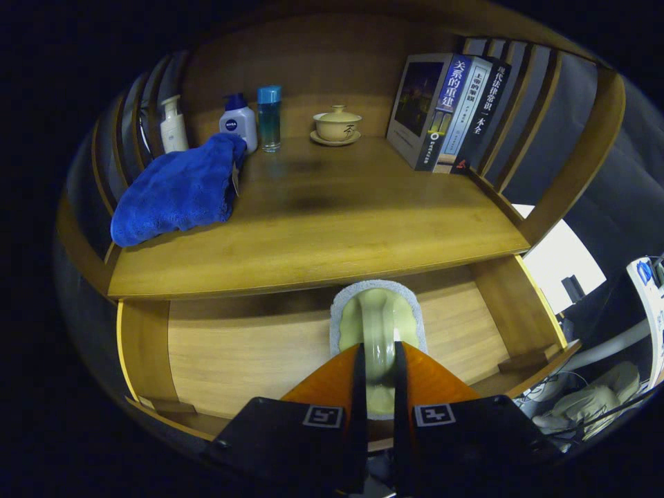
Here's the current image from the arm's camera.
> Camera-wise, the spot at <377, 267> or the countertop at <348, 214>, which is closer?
the spot at <377, 267>
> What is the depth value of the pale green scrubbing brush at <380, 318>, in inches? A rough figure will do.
5in
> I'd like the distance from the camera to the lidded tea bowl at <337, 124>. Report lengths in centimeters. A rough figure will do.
32cm
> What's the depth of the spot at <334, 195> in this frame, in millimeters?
258mm
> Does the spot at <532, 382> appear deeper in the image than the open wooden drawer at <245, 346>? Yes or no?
no
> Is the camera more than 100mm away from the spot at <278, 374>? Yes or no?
yes
